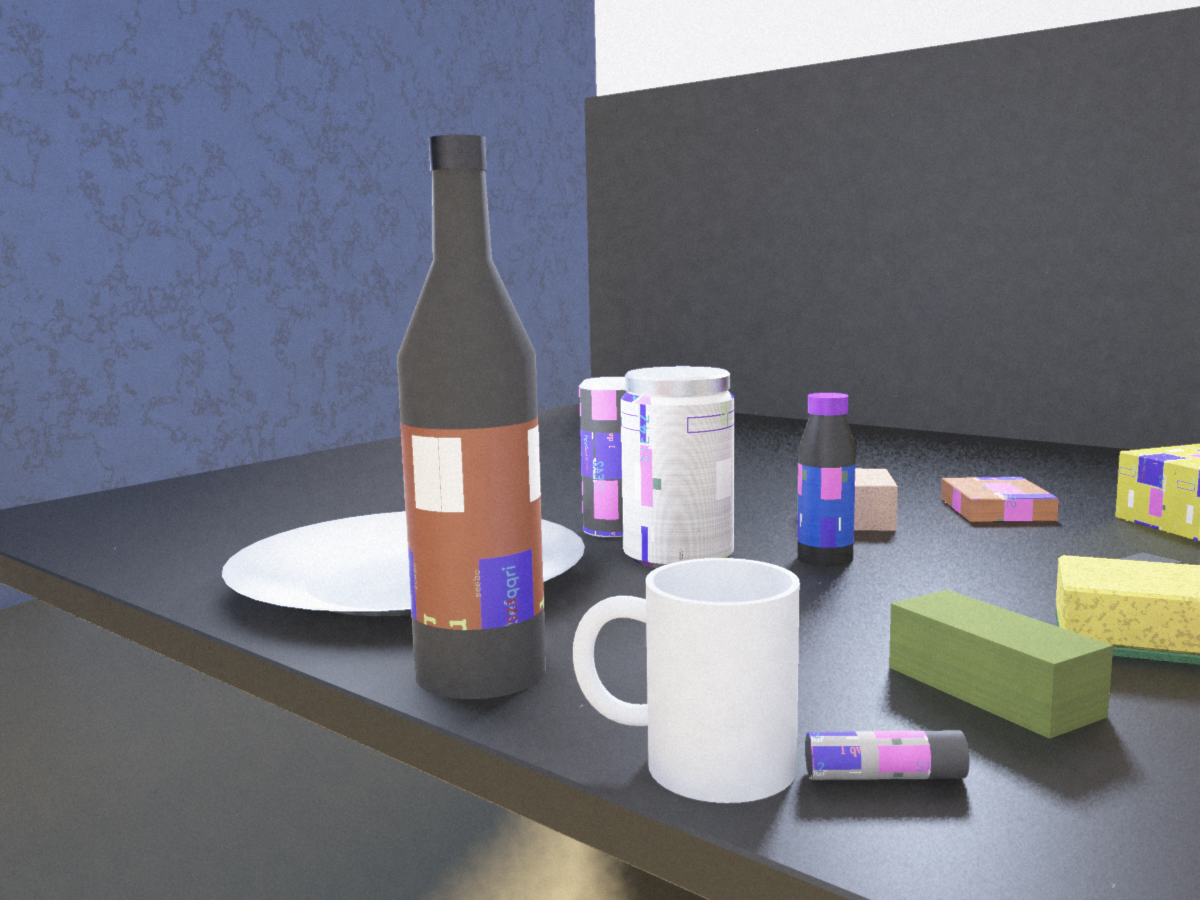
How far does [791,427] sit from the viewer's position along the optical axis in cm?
144.0

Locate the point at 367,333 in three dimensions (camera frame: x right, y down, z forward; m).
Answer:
(-0.862, -0.432, 3.875)

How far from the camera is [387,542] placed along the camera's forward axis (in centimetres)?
86.8

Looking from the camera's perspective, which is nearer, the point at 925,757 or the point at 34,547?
the point at 925,757

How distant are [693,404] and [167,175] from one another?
8.960ft

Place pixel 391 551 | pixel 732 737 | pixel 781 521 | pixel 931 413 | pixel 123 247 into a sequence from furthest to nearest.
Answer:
pixel 123 247, pixel 931 413, pixel 781 521, pixel 391 551, pixel 732 737

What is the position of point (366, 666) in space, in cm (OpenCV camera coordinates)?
(-13.9, 12.9, 62.3)

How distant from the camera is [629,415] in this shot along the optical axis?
0.795m

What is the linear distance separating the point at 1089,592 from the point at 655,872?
0.321 meters

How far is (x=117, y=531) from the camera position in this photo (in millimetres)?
954

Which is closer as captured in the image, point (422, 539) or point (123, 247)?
point (422, 539)

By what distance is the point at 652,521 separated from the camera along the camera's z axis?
2.605 ft

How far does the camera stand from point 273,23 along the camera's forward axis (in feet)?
11.037

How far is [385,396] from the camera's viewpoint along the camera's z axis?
13.097ft

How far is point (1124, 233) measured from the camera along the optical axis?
3.944 feet

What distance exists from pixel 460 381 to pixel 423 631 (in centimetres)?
14.3

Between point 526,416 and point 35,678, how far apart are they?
2.073 meters
